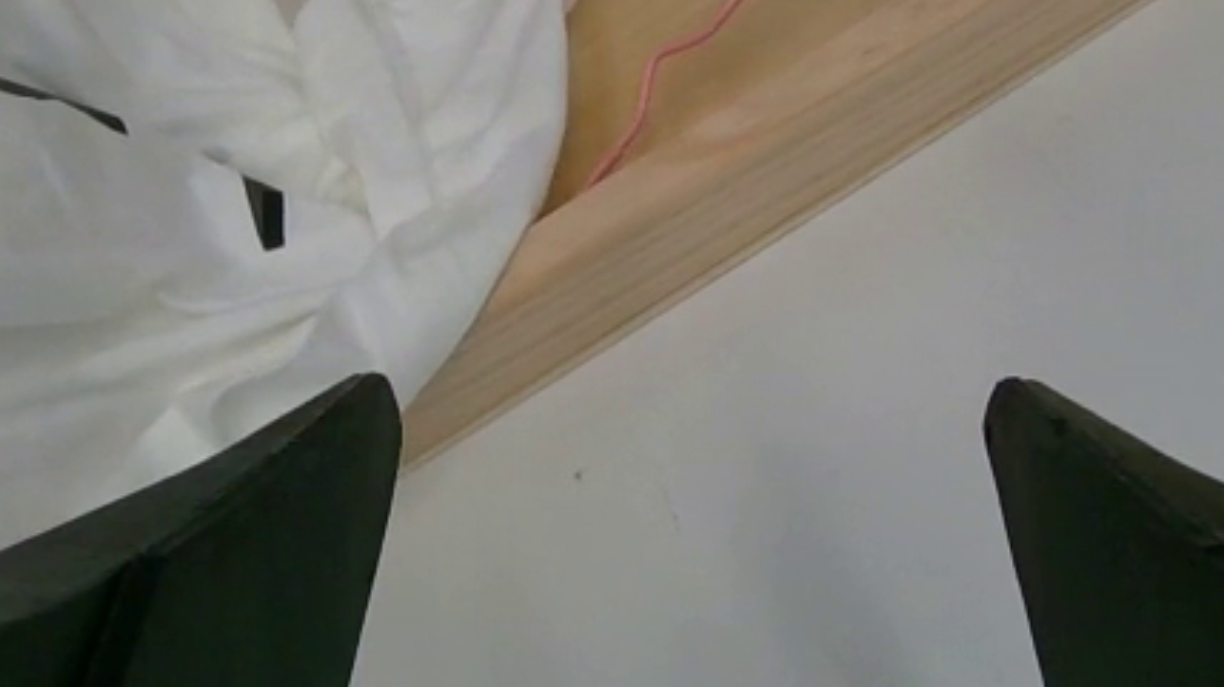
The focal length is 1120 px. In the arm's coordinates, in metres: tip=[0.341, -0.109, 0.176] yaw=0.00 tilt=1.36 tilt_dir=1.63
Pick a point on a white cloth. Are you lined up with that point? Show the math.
White cloth: pixel (49, 314)
Going straight down, the gripper lands at: (874, 629)
Gap right in the picture ≈ -0.184 m
Gap up in the picture ≈ 0.062 m
Picture right, in the arm's axes = (cos(yaw), sin(yaw)) = (cos(0.00), sin(0.00)) = (1.000, 0.000)
Picture up, in the arm's axes = (-sin(yaw), cos(yaw)) = (0.000, 1.000)
Move = gap right × picture right + gap up × picture up = -0.184 × (1.000, 0.000) + 0.062 × (0.000, 1.000) = (-0.184, 0.062) m
New position = tip + move = (0.341, -0.109) + (-0.184, 0.062) = (0.157, -0.047) m
Length of the move = √((-0.184)² + 0.062²) = 0.194 m
Lined up (within 0.02 m)? 0.194 ≥ 0.02, so no
